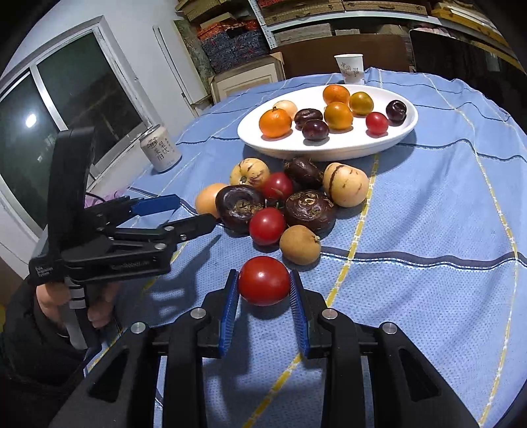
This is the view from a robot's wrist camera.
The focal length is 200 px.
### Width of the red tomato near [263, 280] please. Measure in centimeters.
approx. 3 cm

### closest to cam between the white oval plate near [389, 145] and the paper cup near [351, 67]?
the white oval plate

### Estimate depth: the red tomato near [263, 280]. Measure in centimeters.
approx. 11 cm

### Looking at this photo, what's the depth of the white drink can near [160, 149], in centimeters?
approx. 34 cm

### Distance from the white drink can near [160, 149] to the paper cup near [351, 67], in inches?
approx. 18 in

